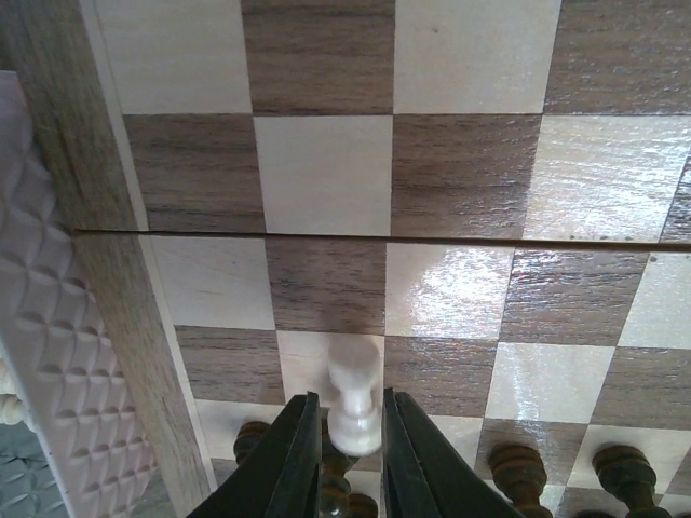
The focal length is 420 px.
Question for the scene: gripper goes 8 mm ahead in its facing direction — is the pawn at (353, 366) still beyond it? Answer in JSON.
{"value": true}
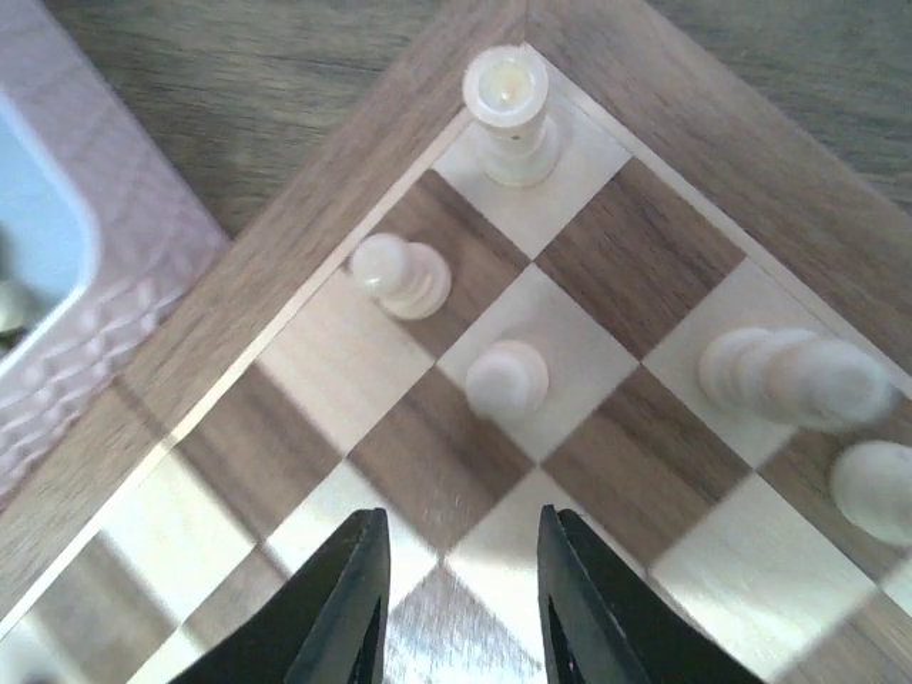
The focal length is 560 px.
Question for the scene: gripper goes 20 mm ahead in its facing direction — is the board at (606, 264) still beyond it? Answer in JSON.
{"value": true}
